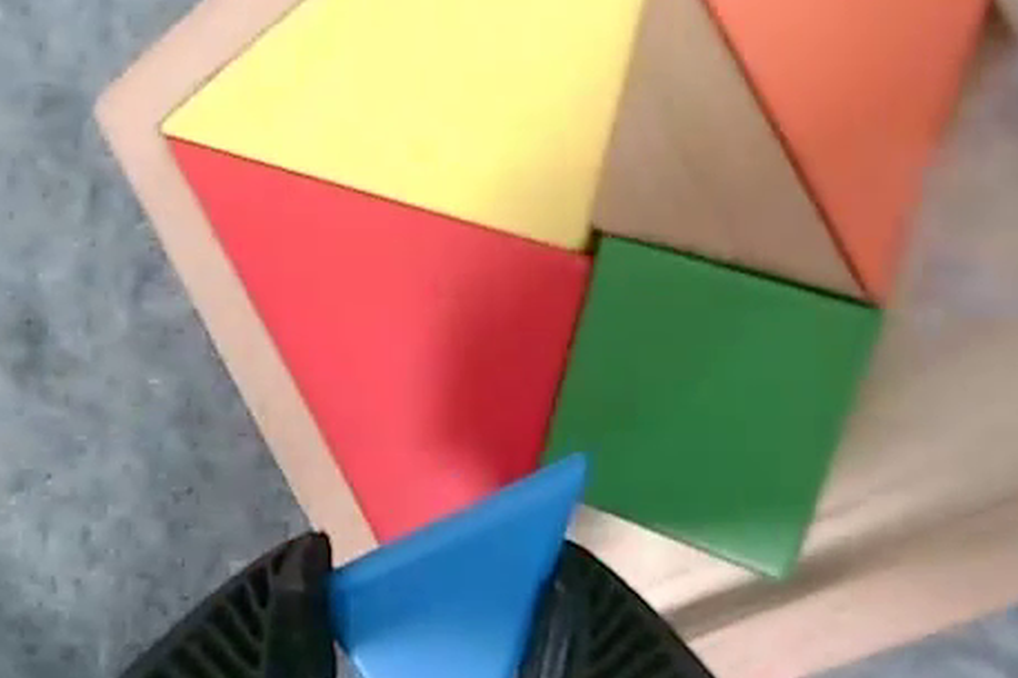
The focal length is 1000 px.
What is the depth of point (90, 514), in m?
0.18
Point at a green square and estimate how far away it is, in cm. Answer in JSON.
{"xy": [719, 392], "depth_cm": 12.6}
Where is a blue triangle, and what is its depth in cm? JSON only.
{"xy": [447, 650], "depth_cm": 11.7}
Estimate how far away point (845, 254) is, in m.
0.12
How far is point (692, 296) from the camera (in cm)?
12.5
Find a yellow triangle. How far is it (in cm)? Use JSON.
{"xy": [463, 74], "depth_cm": 13.1}
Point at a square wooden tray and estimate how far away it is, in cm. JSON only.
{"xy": [863, 605], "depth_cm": 12.5}
